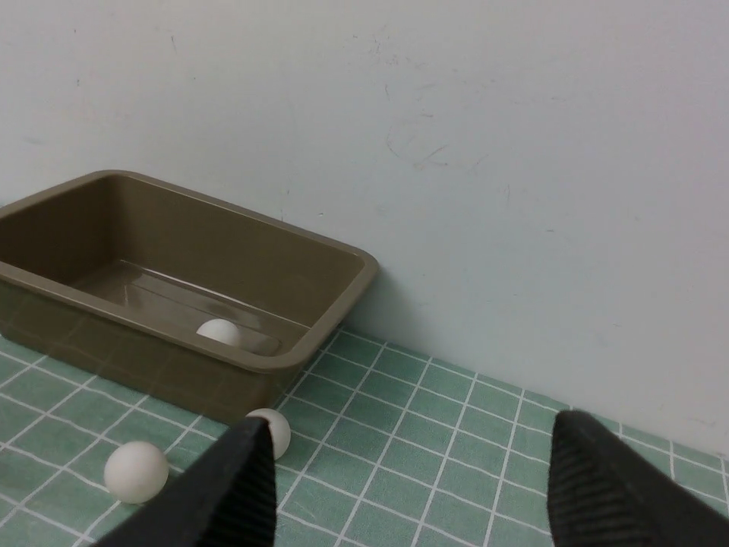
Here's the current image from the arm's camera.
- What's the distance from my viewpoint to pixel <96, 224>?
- Looks like 70.4 centimeters.
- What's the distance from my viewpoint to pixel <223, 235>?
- Looks like 69.0 centimeters.
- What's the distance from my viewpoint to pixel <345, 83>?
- Looks like 60.1 centimeters.
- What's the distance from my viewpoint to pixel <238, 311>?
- Looks like 70.1 centimeters.
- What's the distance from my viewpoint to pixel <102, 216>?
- Looks like 71.1 centimeters.
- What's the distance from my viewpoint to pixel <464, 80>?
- Looks like 56.3 centimeters.
